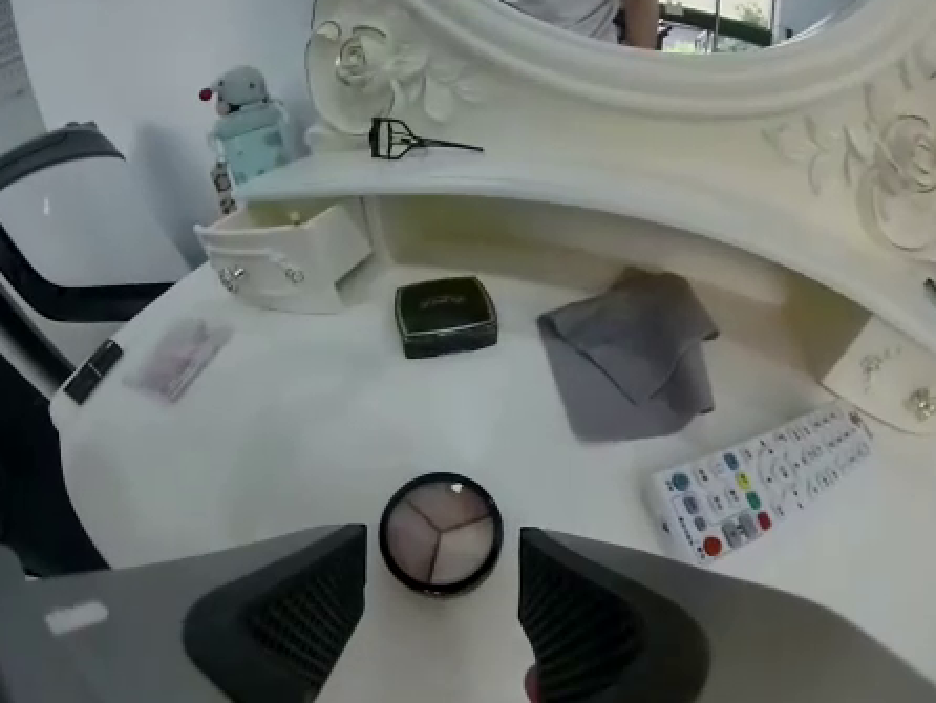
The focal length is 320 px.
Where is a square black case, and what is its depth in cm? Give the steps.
Position in the image: (445, 317)
Opposite edges: (398, 324), (493, 309)
Size in the image = √((493 − 398)² + (324 − 309)²) = 96 px
Real size ≈ 6.4 cm
Depth = focal length × real size / size in the image = 320 × 6.4 / 96 = 21.3 cm
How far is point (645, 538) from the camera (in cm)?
12.1
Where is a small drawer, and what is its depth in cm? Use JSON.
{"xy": [288, 254], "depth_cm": 21.3}
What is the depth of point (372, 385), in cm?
19.7
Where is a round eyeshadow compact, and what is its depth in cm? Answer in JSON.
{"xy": [439, 536], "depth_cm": 11.7}
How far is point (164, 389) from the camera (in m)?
0.201
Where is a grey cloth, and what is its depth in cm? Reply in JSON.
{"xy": [636, 353], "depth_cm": 18.4}
